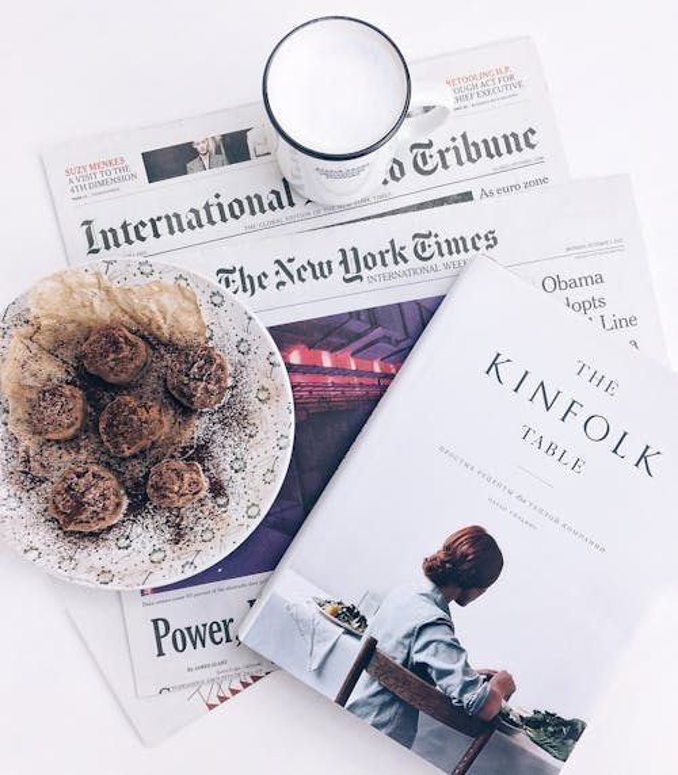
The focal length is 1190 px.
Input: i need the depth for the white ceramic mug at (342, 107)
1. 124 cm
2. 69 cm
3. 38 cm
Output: 2
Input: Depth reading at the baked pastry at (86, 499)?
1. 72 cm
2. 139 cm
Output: 1
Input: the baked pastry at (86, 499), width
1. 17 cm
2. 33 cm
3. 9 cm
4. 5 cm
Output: 4
